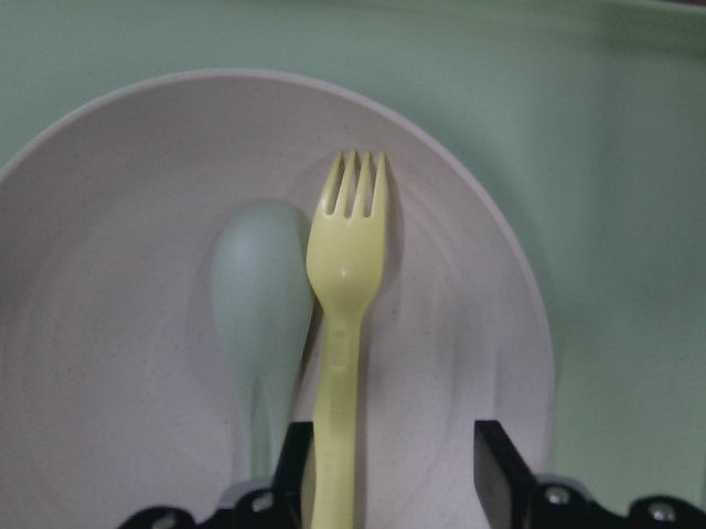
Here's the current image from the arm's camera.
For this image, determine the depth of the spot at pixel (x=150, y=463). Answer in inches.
7.2
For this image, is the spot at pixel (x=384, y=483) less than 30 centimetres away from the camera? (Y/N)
Y
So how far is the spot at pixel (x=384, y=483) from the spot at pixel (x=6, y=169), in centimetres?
16.2
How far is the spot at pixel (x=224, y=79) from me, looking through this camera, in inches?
6.1
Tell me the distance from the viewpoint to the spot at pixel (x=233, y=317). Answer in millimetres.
170
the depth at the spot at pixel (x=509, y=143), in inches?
7.2
